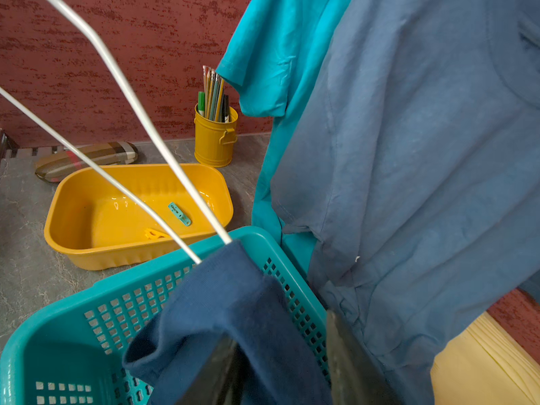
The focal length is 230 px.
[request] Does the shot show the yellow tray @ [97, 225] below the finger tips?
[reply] no
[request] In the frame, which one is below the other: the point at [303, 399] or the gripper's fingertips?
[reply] the point at [303, 399]
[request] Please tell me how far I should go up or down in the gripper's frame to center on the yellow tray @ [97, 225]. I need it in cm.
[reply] 11.9 down
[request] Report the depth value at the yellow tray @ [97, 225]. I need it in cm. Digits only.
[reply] 37.8
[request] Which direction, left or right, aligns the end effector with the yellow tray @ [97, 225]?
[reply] left
